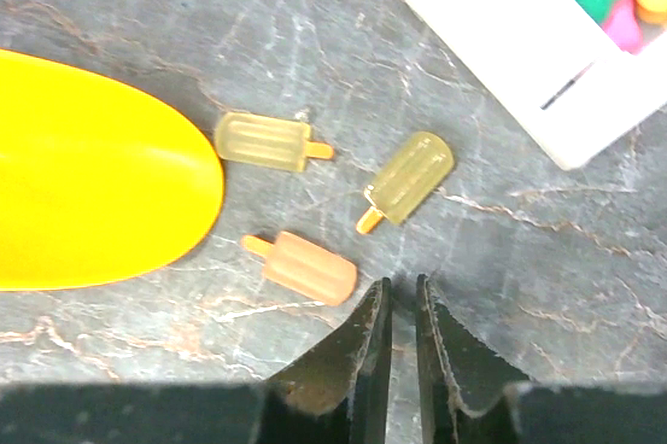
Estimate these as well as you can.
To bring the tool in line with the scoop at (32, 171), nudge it left.
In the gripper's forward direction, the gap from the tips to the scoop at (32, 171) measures 2.5 cm.
